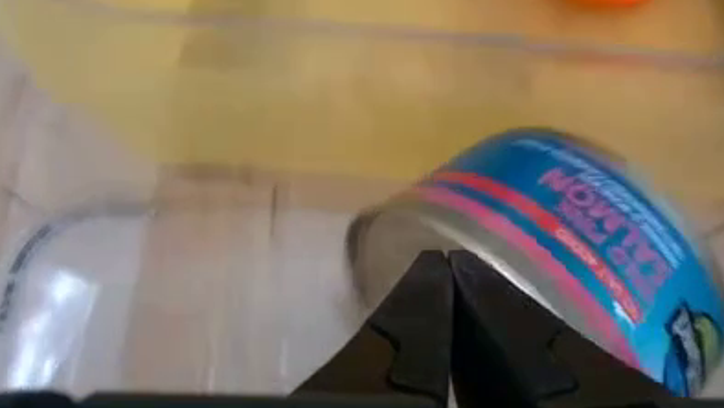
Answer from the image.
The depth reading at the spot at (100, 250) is 0.192 m.
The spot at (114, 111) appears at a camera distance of 0.164 m.
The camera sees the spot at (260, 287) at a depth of 0.191 m.
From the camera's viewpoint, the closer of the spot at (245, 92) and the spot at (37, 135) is the spot at (245, 92).
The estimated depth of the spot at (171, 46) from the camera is 0.218 m.
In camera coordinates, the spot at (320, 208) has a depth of 0.202 m.
